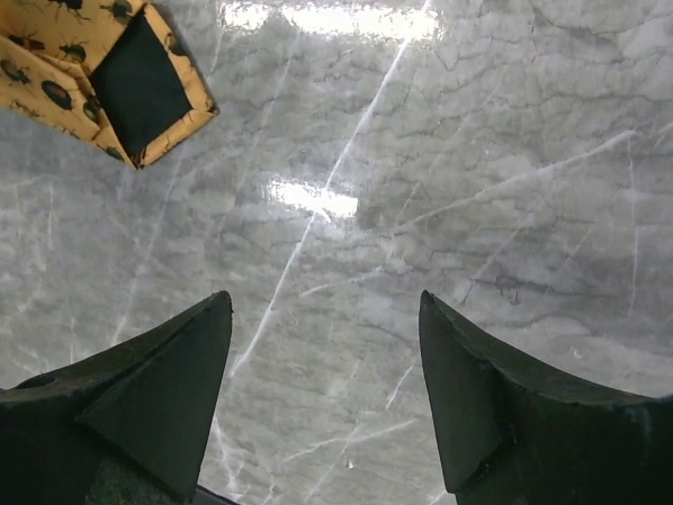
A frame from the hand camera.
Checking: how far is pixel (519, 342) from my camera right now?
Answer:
The depth of pixel (519, 342) is 18.5 centimeters.
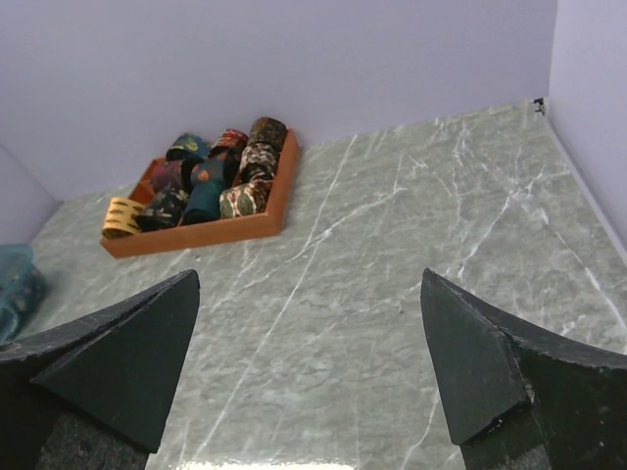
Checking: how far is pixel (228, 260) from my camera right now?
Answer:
The depth of pixel (228, 260) is 64.3 centimeters.
